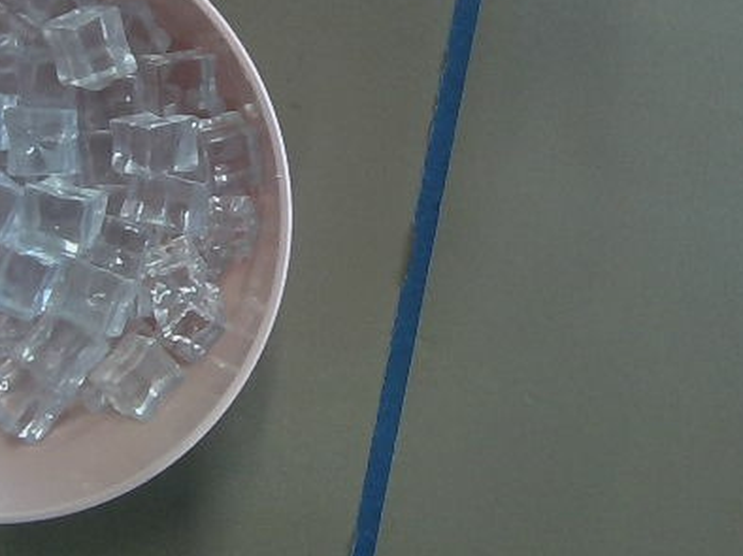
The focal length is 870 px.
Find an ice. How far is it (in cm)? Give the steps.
Pixel: (42, 134)
Edge pixels: (39, 108), (44, 176)
Size in the image = √((44 − 39)² + (176 − 108)²) = 68 px
Actual size ≈ 2.4 cm
Depth = focal length × actual size ÷ size in the image = 870 × 2.4 ÷ 68 = 30.7 cm
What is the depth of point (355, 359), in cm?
37.0
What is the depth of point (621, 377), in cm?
36.5
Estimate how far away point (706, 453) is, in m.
0.36
